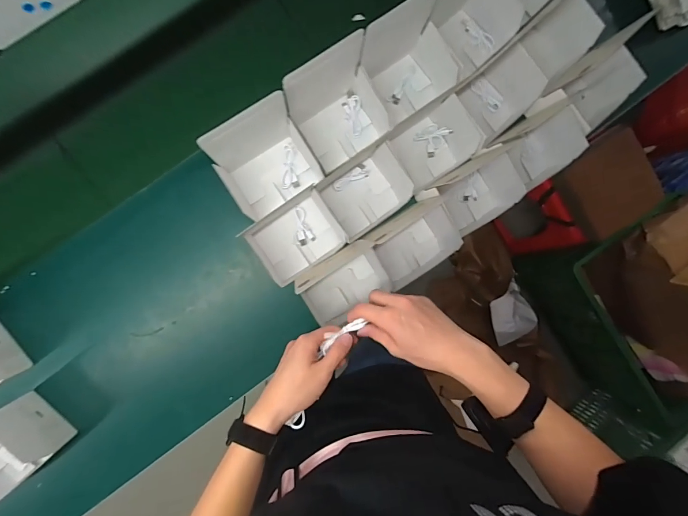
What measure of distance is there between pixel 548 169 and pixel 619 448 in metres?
1.337

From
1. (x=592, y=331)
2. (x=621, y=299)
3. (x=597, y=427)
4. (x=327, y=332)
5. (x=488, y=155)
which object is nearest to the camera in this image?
(x=327, y=332)

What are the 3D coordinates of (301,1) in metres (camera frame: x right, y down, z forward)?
(-0.087, -0.520, 0.722)

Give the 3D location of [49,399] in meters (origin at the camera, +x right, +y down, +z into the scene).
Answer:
(-0.572, 0.276, 0.691)

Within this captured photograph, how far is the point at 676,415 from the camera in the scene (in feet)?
4.211

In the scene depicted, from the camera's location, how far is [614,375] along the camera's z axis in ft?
4.327

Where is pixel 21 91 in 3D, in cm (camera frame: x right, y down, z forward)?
(-62.5, -32.3, 68.9)

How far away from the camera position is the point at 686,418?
125.2 centimetres

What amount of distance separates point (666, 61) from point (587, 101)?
29.3 cm

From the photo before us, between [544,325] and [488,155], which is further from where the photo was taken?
[544,325]

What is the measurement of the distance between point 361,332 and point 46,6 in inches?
17.57

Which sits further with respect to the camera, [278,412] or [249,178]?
[249,178]

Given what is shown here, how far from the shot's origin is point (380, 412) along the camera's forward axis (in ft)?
1.702

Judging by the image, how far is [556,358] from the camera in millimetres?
1520

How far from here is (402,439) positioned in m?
0.436

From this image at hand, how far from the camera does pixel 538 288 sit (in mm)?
1417

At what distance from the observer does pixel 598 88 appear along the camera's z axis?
27.64 inches

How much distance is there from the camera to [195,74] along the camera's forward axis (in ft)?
2.475

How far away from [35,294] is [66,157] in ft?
0.874

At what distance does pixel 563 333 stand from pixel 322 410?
130.4cm

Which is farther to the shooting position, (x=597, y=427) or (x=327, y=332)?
(x=597, y=427)

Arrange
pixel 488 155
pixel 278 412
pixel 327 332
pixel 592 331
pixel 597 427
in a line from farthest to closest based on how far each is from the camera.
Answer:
pixel 597 427 → pixel 592 331 → pixel 488 155 → pixel 327 332 → pixel 278 412

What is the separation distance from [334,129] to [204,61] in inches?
12.97
